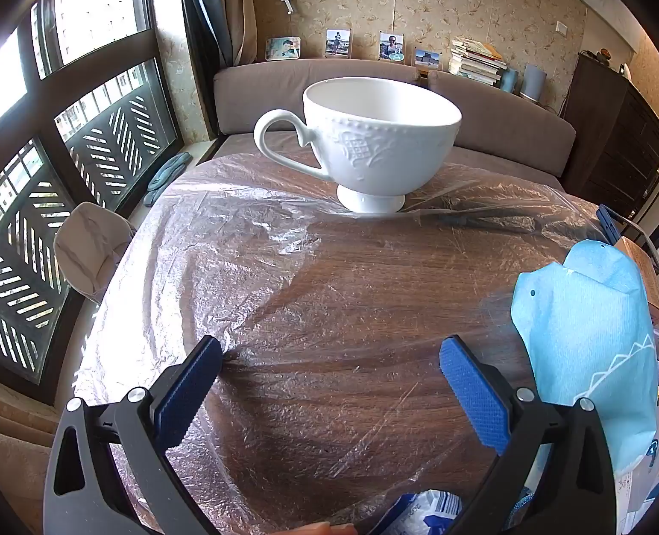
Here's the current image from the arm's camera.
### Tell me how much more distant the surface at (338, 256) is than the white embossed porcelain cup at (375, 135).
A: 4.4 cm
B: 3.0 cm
A: 4.4 cm

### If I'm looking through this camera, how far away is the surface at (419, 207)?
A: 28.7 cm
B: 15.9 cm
B: 15.9 cm

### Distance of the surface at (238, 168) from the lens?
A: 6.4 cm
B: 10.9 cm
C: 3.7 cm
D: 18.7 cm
D: 18.7 cm

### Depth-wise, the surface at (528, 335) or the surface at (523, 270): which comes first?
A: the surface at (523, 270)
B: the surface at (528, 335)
B: the surface at (528, 335)

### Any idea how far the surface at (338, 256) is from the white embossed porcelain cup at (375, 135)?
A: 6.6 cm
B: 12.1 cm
A: 6.6 cm

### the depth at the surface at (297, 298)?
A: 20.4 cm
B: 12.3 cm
B: 12.3 cm

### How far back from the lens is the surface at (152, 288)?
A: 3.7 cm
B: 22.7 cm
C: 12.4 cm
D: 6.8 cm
C: 12.4 cm

